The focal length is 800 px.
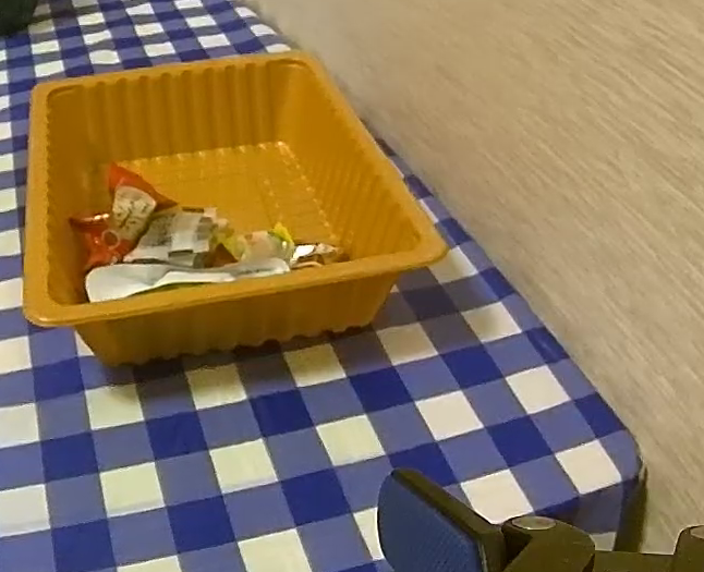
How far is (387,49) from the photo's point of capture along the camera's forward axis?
1.953 ft

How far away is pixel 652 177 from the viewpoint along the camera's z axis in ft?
1.224

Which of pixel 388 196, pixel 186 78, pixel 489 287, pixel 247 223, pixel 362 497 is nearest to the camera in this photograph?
pixel 362 497

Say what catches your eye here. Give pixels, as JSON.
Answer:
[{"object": "orange plastic tray", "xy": [64, 165]}]

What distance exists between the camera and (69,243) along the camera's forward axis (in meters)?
0.454

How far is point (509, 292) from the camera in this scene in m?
0.493

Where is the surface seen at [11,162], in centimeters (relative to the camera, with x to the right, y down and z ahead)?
(-26.0, -9.7, 58.7)

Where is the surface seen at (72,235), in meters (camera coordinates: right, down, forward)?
(-0.165, -0.030, 0.466)

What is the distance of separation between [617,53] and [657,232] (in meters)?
0.086

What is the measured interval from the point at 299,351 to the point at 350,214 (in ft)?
0.347

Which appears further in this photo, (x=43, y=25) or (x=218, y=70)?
(x=43, y=25)

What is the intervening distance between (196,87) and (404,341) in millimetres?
258

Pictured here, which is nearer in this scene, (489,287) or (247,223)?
(489,287)

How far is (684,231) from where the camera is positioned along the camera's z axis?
1.177 ft

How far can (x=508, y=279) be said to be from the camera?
1.668ft

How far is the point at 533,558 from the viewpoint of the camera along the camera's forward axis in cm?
8.9

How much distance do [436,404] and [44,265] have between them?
0.705 ft

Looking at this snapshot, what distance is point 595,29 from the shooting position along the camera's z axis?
15.03 inches
